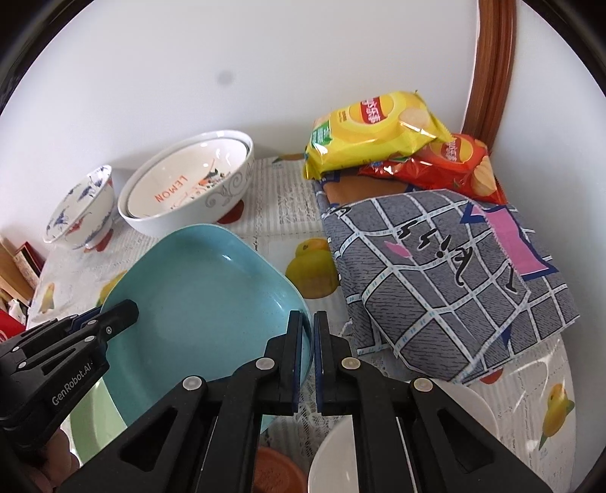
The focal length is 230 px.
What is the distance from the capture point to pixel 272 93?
0.964 ft

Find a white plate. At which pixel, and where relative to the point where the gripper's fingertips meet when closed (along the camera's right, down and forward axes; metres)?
(341, 455), offset (0.018, 0.077, -0.031)

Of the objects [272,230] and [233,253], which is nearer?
[233,253]

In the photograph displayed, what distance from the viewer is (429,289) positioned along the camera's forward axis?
0.504ft

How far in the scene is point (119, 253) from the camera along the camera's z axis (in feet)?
0.858

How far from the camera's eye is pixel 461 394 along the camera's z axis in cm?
10.0

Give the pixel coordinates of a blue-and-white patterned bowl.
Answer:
(81, 207)

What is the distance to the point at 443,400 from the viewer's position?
0.054 metres

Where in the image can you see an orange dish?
(277, 470)

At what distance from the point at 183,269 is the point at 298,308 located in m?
0.096

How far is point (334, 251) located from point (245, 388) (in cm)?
16.1

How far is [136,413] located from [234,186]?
0.225m

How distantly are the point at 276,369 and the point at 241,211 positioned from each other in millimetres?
244

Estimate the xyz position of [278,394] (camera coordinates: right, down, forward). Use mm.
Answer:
(-10, 44, 67)

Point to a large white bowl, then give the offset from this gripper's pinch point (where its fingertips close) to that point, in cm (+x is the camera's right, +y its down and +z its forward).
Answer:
(182, 197), offset (-18.2, -12.5, 16.6)

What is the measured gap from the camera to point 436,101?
320 mm

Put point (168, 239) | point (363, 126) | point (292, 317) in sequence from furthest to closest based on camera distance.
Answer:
1. point (363, 126)
2. point (168, 239)
3. point (292, 317)

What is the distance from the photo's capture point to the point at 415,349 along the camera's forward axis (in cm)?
12.3

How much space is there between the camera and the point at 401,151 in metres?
0.229

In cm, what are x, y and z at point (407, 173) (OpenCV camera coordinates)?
(12.6, -10.8, 26.4)

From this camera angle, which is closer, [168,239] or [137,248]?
[168,239]

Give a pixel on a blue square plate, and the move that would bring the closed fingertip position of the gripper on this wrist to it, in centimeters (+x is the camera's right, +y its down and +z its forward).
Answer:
(205, 300), offset (-7.3, -0.7, 2.3)
